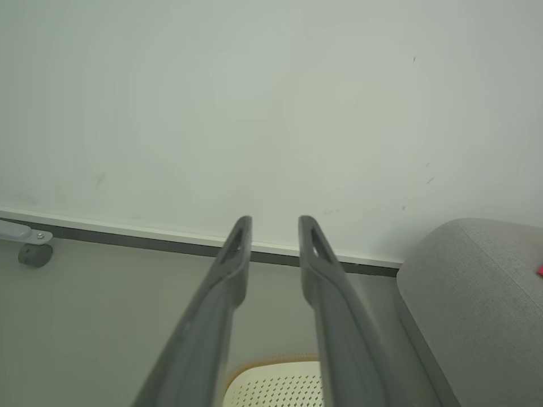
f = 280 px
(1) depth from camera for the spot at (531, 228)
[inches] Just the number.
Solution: 23.2
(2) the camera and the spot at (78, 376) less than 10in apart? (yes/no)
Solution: No
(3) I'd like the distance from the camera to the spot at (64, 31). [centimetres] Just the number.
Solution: 50.6
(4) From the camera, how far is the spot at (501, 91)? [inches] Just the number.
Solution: 23.2
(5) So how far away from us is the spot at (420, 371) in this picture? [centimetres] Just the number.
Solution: 60.7
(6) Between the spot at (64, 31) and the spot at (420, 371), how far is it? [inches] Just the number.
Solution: 40.6
